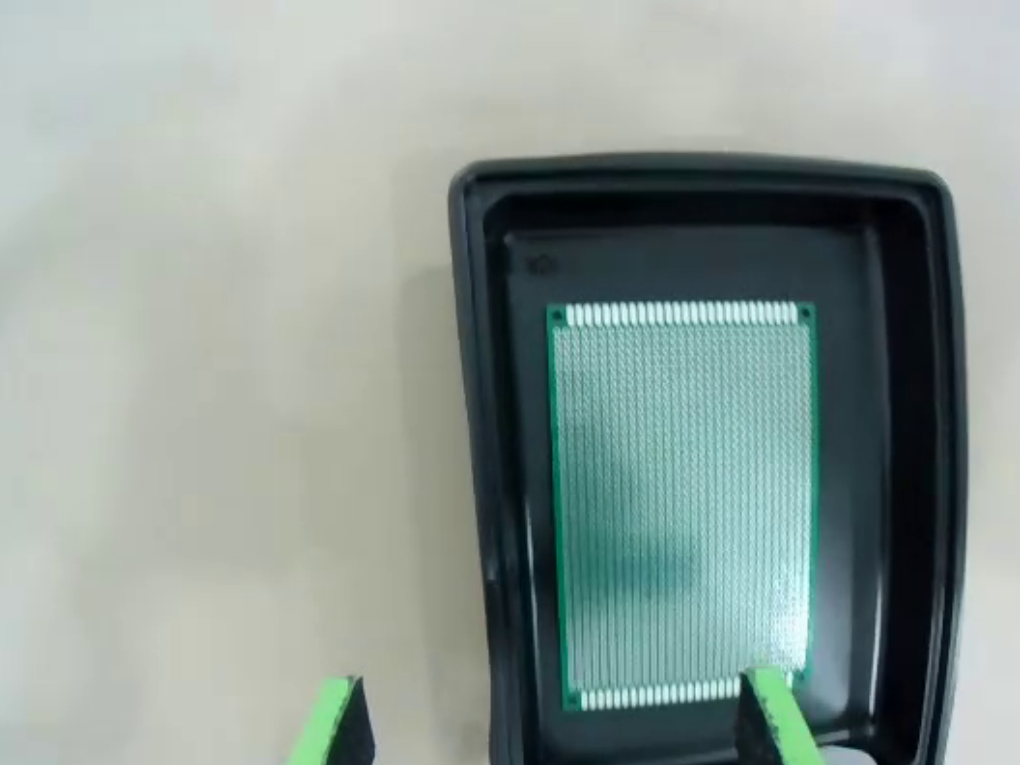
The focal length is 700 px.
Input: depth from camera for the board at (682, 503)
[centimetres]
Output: Roughly 20.0 cm from the viewpoint.
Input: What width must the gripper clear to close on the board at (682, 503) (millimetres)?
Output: My estimate is 80 mm.
